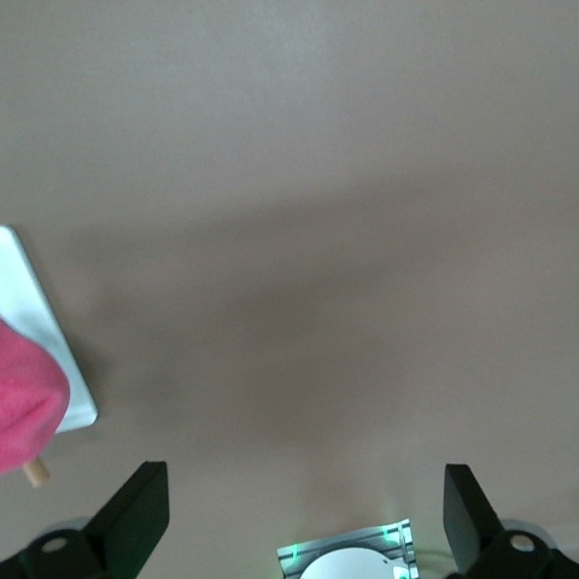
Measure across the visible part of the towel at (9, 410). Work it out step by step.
Actual size ≈ 13.0 cm
Edge pixels: (9, 327), (9, 469)
Apparent size = 469 - 327 = 142 px
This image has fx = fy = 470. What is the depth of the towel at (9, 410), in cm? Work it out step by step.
Distance = focal length × actual size / apparent size = 470 × 13.0 / 142 = 43.0 cm
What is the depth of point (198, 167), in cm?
46.5
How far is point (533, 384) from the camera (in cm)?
61.3
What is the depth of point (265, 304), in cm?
52.6
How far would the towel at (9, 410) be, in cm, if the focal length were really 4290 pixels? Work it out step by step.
Distance = focal length × actual size / apparent size = 4290 × 13.0 / 142 = 392.7 cm
